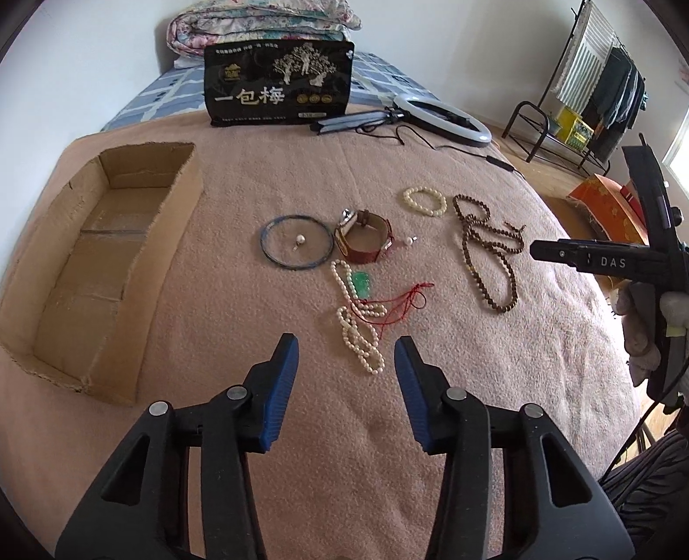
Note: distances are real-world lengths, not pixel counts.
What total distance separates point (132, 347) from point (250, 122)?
38.7cm

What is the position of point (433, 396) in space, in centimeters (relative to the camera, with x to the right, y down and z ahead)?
(2.8, 3.8, 7.8)

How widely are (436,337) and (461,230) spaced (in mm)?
158

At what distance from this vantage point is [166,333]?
18.2cm

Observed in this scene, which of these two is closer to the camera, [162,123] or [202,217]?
[202,217]

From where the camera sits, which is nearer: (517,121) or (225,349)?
(225,349)

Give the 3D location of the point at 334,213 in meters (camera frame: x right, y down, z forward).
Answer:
(-0.011, -0.072, 0.287)

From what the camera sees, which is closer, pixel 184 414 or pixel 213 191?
pixel 184 414

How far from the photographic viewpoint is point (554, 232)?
36.9 cm

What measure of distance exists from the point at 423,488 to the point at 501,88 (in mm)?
2298

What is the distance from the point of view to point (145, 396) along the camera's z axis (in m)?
0.151

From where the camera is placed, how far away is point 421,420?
0.075m

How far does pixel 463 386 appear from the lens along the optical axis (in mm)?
201

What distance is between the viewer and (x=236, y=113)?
1.153 feet

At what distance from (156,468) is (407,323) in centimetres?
21.1

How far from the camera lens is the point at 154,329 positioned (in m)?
0.181

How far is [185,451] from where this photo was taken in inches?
2.45
